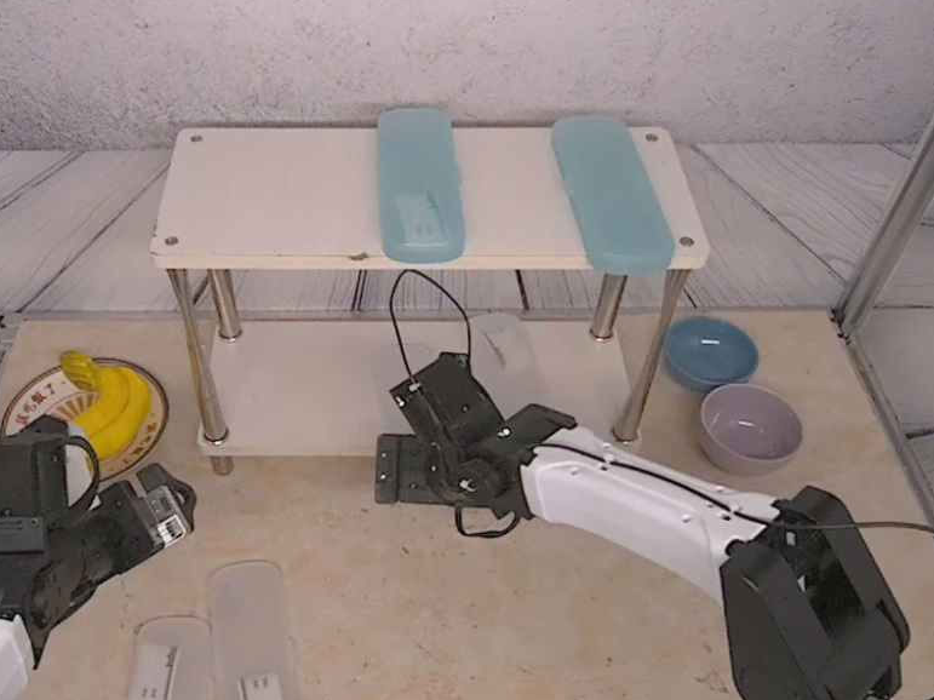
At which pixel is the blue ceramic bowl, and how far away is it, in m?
(704, 354), 1.169 m
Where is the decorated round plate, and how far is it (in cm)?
(47, 394), 114.5 cm
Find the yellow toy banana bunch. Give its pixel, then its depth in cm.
(114, 411), 106.5 cm
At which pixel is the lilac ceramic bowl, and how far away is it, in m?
(745, 429), 1.077 m
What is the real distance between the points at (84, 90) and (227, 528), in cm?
51.8
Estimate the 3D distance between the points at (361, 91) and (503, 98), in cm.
16.1
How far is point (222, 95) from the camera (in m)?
1.03
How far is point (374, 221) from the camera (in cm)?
82.4
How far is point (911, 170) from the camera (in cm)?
109.1
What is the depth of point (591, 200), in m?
0.84
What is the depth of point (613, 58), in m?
1.00
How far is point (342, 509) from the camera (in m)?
1.04
